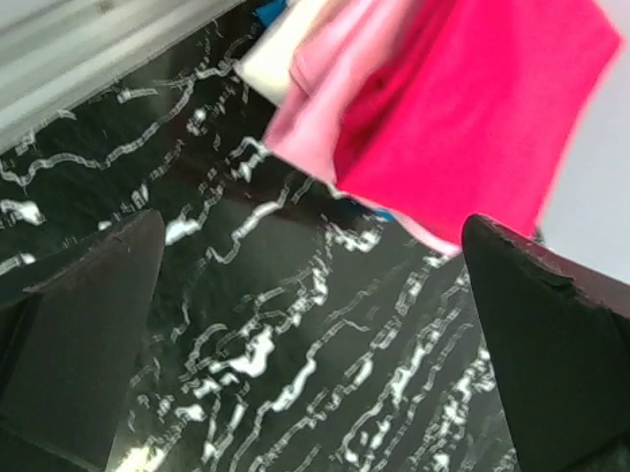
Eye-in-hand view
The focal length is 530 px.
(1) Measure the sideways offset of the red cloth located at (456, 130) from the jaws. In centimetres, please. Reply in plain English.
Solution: With respect to the gripper tips, the lateral displacement of the red cloth located at (456, 130) is 9 centimetres right.
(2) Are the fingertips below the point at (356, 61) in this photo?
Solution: Yes.
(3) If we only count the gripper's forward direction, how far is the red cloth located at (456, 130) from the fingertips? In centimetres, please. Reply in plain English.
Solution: In the pointing direction, the distance still to close between the jaws and the red cloth located at (456, 130) is 15 centimetres.
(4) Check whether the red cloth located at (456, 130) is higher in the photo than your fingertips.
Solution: Yes.
